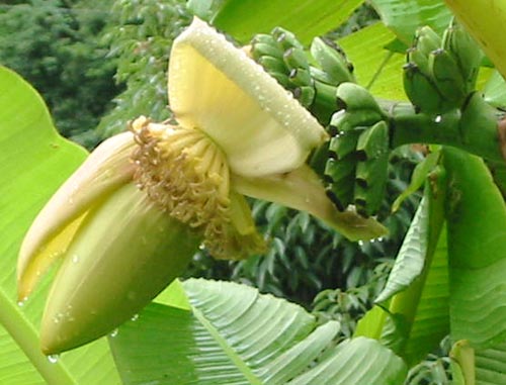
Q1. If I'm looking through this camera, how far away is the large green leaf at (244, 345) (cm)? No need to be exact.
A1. 154 centimeters

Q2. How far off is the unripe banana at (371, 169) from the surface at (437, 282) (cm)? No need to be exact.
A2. 36 centimeters

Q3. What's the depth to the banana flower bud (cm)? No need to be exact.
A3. 112 centimeters

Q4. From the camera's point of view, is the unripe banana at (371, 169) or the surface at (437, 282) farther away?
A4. The surface at (437, 282)

